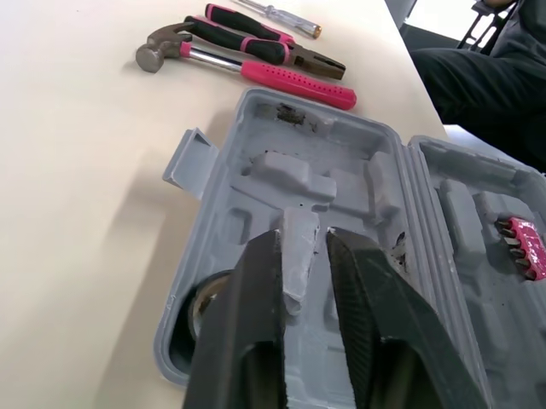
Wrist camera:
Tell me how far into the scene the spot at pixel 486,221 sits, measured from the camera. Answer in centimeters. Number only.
22.0

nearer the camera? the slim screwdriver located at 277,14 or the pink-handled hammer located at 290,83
pink-handled hammer

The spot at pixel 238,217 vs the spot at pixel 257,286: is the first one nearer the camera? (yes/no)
No

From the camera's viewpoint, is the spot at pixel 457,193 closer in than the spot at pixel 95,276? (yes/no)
No

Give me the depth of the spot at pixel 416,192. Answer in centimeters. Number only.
20.4

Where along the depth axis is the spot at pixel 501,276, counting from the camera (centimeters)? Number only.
19.2

